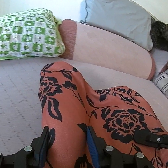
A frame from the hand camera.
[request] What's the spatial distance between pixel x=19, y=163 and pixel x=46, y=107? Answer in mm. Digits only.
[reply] 73
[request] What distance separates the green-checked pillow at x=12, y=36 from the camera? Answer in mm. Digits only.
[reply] 321
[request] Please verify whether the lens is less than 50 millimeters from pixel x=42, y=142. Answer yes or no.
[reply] No.
